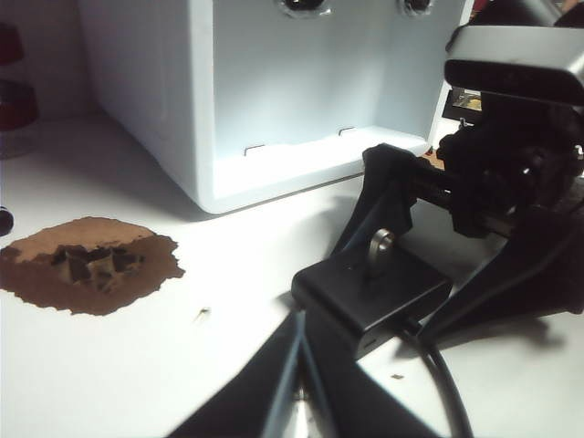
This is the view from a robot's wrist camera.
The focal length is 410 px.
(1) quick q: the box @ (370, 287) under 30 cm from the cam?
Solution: Yes
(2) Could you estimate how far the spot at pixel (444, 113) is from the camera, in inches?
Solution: Approx. 20.4 in
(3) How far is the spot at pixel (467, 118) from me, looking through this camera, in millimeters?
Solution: Approx. 506 mm
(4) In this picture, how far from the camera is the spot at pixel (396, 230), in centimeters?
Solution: Approx. 25.8 cm
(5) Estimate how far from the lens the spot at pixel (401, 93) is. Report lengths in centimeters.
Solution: Approx. 37.6 cm
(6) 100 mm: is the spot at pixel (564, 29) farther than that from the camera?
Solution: Yes
